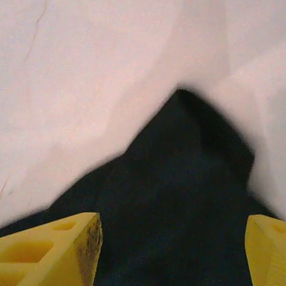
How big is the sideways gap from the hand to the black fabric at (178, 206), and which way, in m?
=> Right 0.004 m.
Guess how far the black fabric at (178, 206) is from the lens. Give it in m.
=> 0.181 m.
